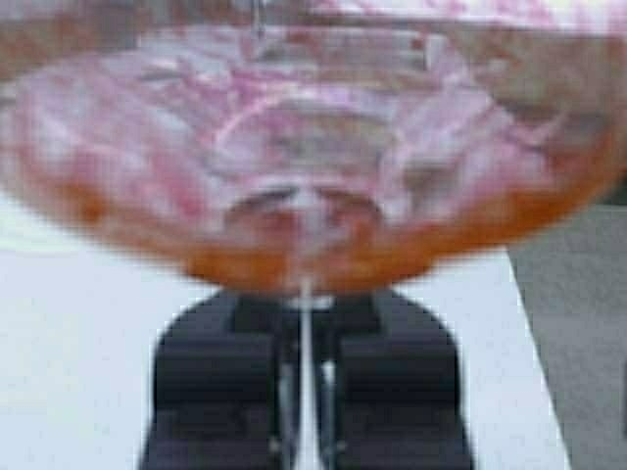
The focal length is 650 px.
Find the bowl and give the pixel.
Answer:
[313, 147]

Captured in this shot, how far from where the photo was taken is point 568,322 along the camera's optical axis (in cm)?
205.7

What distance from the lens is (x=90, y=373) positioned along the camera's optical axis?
0.490 metres

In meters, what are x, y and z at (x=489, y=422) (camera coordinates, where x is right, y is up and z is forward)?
(0.119, -0.115, 0.442)

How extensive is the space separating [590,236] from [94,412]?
8.309ft

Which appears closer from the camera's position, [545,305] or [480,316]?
[480,316]

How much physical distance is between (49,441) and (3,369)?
0.326 ft

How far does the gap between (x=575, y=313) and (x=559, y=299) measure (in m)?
0.099

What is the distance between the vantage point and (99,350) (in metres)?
0.517

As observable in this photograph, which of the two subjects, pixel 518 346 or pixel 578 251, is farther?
pixel 578 251

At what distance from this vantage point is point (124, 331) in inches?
21.33

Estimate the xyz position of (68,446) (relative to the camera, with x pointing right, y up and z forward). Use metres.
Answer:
(-0.159, -0.125, 0.420)

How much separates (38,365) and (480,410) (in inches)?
13.04

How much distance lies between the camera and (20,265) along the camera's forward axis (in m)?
0.645

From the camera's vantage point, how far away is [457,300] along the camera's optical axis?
589 millimetres

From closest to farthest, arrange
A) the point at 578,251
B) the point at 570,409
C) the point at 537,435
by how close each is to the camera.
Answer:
1. the point at 537,435
2. the point at 570,409
3. the point at 578,251

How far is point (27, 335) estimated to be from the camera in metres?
0.535

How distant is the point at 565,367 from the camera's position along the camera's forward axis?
6.038ft
